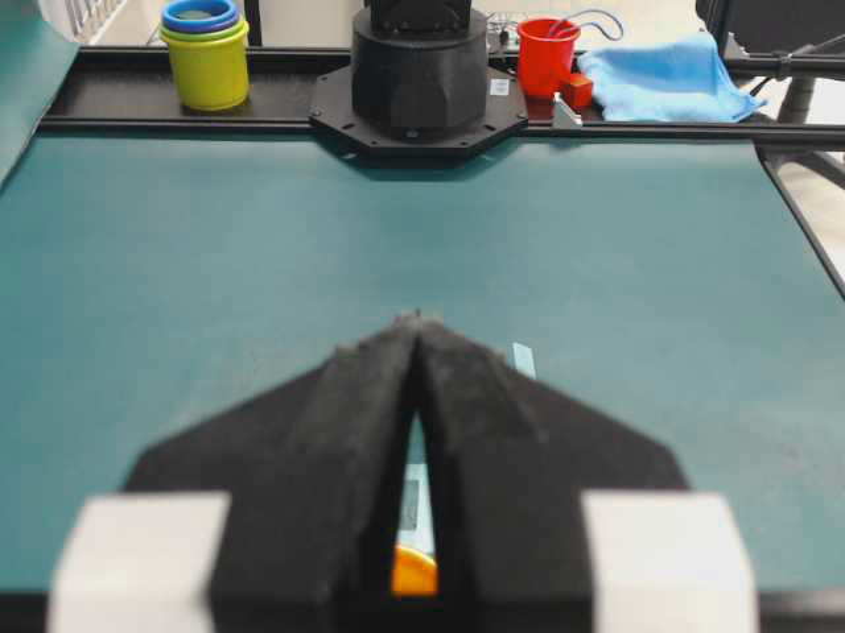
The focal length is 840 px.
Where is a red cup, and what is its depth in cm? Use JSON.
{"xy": [544, 56], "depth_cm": 94.8}
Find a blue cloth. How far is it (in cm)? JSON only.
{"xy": [660, 78], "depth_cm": 100.9}
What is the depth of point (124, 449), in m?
0.485
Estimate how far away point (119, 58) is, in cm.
108.1
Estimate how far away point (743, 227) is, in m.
0.750
